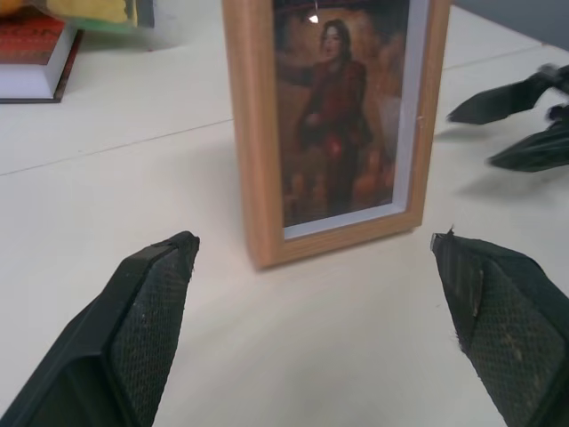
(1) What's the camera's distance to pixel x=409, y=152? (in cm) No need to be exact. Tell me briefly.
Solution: Depth: 21 centimeters.
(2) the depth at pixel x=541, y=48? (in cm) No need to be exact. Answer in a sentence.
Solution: It's roughly 50 centimeters from the lens.
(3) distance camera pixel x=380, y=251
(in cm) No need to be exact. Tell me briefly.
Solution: About 24 centimeters from the camera.
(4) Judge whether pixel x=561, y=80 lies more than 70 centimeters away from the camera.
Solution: No.
